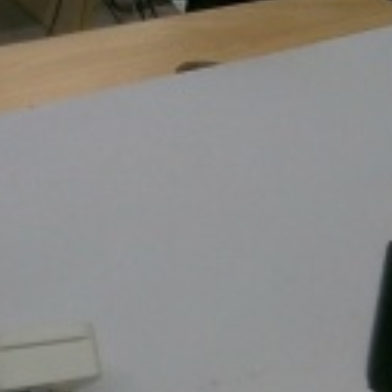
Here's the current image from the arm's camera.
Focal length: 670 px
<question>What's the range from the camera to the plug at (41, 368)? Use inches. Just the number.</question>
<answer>7.0</answer>
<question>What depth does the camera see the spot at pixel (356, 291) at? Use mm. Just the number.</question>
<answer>289</answer>
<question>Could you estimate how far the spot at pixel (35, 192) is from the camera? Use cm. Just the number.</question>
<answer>28.4</answer>
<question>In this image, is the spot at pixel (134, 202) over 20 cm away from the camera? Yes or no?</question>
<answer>Yes</answer>
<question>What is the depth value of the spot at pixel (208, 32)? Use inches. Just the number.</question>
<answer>19.6</answer>
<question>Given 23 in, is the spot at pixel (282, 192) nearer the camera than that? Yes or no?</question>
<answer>Yes</answer>
